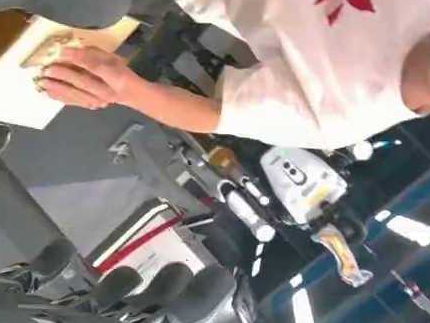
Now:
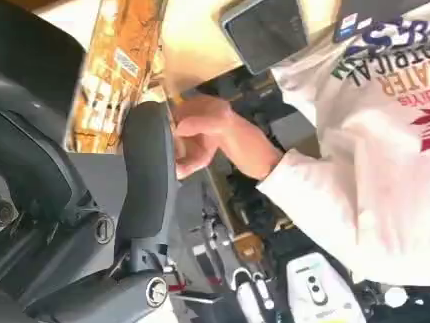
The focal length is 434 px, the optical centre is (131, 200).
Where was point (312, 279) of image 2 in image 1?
[286, 164]
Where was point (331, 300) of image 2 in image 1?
[309, 176]
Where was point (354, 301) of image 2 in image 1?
[329, 169]
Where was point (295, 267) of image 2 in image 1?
[268, 160]
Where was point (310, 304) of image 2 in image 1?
[293, 187]
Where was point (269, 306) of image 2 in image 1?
[265, 202]
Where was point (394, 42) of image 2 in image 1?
out of view
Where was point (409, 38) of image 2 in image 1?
out of view
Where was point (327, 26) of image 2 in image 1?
out of view
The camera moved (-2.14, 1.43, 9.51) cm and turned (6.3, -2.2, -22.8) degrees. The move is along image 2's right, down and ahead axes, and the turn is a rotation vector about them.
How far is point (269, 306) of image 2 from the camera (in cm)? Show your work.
In image 1: (265, 202)
Lens distortion: small
With the camera's turn undone = (265, 202) rotated by (-6.3, 2.2, 22.8) degrees = (264, 306)
Disparity in x = 264 - 269 = -5 px, too small to triangulate
Estimated depth ≈ 188.4 cm
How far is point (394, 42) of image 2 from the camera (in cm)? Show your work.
In image 1: out of view, so can't triangulate
Estimated depth ≈ 78.9 cm
